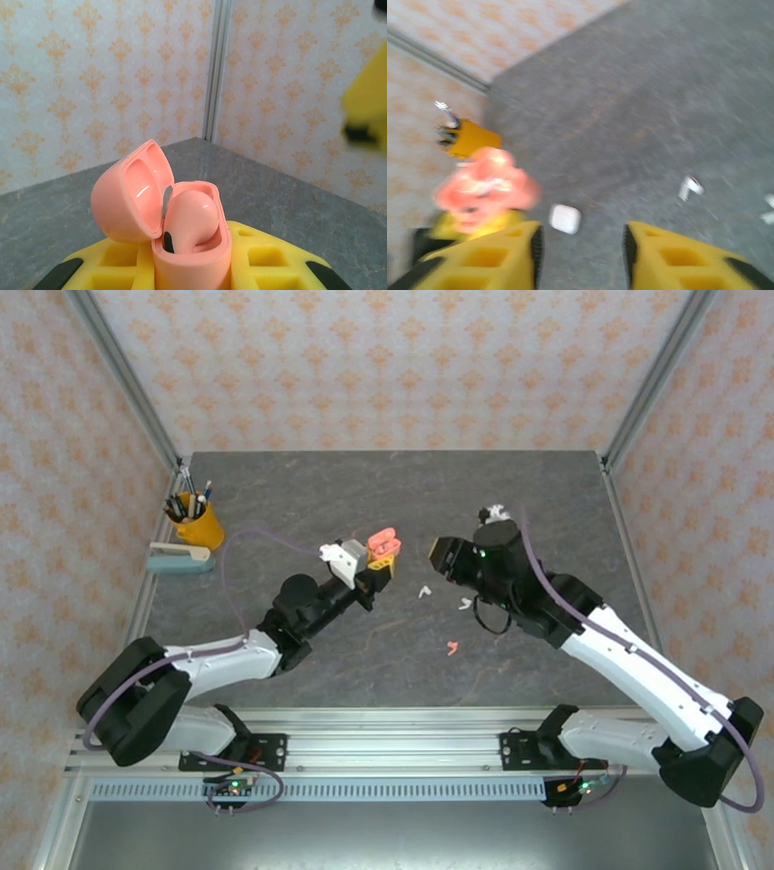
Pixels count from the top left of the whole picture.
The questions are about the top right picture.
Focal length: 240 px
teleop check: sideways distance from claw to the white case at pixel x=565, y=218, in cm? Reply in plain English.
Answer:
To line the gripper up with the white case at pixel x=565, y=218, it needs to move 3.1cm left.
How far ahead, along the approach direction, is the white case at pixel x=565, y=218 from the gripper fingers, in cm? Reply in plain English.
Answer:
The approach depth from the fingertips to the white case at pixel x=565, y=218 is about 24.9cm.
